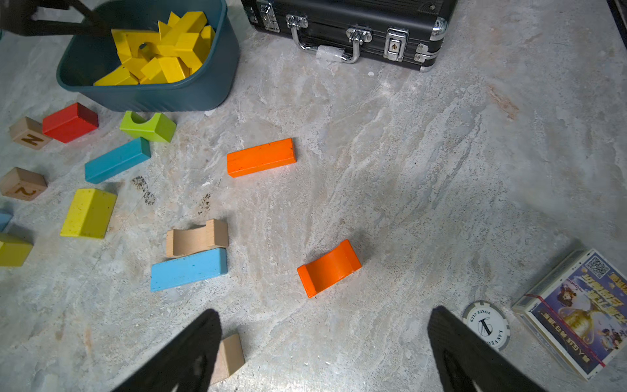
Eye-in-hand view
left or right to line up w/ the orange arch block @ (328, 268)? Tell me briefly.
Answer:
From what I can see, right.
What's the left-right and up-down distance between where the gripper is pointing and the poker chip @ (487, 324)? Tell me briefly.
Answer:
Go 165 millimetres right and 114 millimetres down.
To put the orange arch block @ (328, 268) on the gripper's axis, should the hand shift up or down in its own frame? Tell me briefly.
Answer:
Go down.
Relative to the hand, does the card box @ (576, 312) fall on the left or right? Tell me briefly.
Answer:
From what I can see, right.
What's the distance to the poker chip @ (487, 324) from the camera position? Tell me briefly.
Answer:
Approximately 214 millimetres.
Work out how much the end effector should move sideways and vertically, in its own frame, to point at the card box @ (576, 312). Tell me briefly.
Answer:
Shift 234 millimetres right and 90 millimetres down.
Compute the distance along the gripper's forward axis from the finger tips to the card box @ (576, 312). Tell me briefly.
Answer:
About 72 millimetres.
